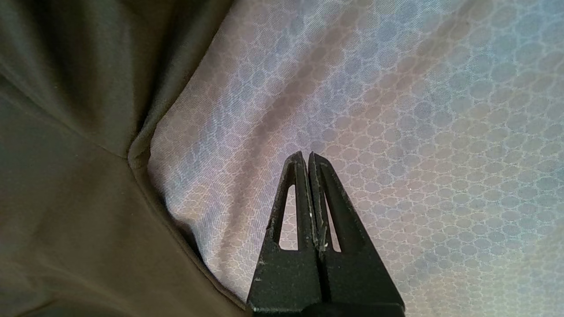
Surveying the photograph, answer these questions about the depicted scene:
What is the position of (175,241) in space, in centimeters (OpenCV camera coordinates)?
(-7.7, 5.9, 20.4)

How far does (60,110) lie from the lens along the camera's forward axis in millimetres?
132

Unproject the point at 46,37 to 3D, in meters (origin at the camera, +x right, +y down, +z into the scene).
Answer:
(-0.095, -0.050, 0.113)

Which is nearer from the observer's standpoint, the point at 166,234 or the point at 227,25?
the point at 227,25

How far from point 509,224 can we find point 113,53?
21.4 cm

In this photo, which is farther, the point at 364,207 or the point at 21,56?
the point at 364,207

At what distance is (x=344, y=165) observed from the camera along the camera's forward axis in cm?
15.6

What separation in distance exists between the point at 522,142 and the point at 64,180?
9.45 inches

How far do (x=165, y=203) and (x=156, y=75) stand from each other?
9.2 centimetres

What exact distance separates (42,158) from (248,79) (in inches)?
5.01

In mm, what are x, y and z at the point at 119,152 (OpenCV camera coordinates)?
(-87, -4, 151)

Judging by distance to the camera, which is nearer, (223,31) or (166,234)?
(223,31)

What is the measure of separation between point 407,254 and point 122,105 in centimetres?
18.3

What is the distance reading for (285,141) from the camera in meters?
0.151

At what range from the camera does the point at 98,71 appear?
12.6cm

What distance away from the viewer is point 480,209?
0.495ft

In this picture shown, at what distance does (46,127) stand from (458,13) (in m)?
0.204

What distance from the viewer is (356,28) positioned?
0.120m

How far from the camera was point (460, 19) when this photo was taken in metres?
0.112

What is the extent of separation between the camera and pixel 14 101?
5.76 inches

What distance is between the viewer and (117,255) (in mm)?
196
